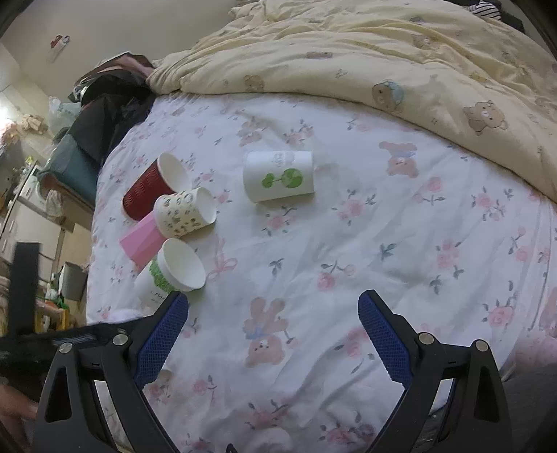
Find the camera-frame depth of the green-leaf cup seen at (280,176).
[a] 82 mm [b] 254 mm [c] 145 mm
[b] 254 mm

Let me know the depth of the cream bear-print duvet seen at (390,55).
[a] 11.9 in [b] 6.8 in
[a] 11.9 in

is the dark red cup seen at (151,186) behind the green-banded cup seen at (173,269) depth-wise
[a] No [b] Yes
[b] Yes

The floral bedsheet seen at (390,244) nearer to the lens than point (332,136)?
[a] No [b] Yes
[b] Yes

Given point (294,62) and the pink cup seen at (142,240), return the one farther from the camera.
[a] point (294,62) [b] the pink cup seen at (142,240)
[a] point (294,62)

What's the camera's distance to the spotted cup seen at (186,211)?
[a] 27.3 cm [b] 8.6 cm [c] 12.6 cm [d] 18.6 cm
[a] 27.3 cm

